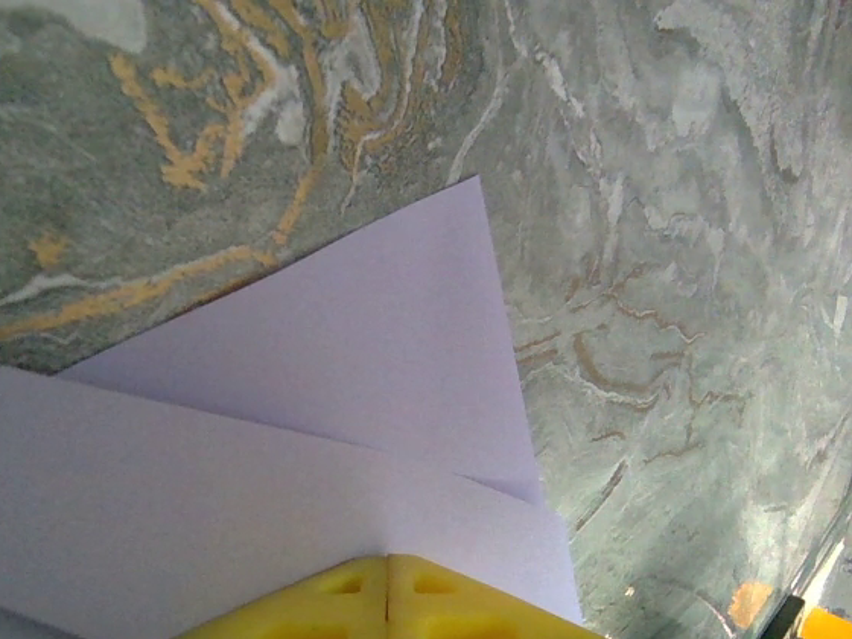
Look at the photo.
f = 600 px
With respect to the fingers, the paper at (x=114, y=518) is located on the left.
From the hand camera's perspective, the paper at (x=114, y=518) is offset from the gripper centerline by 32mm up.
